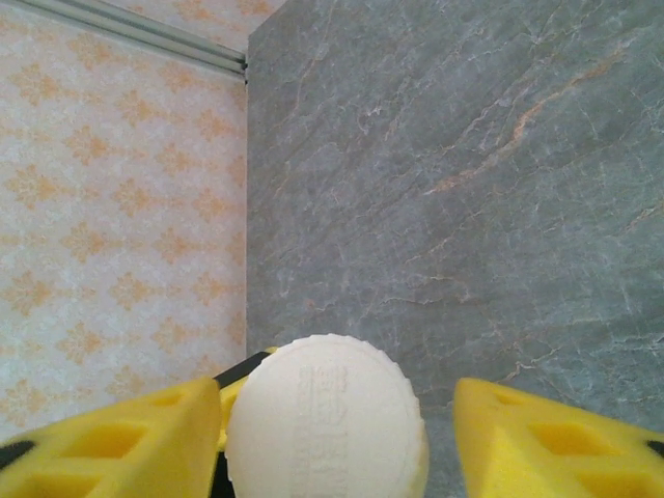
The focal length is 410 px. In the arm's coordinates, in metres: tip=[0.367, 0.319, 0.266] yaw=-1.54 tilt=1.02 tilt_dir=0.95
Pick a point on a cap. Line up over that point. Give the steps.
Cap: at (327, 419)
Going straight down, the gripper lands at: (337, 398)
Error right in the picture ≈ 0.003 m
Error up in the picture ≈ -0.003 m
Picture right, in the arm's axes = (cos(yaw), sin(yaw)) = (cos(-1.54), sin(-1.54)) = (0.031, -1.000)
Picture up, in the arm's axes = (-sin(yaw), cos(yaw)) = (1.000, 0.031)
Move = error right · picture right + error up · picture up = 0.003 · (0.031, -1.000) + (-0.003) · (1.000, 0.031) = (-0.003, -0.003) m
Target = tip + move = (0.367, 0.319) + (-0.003, -0.003) = (0.364, 0.316) m
Distance to move = √((-0.003)² + (-0.003)²) = 0.004 m
Lined up before moving (within 0.02 m)? 0.004 < 0.02, so yes
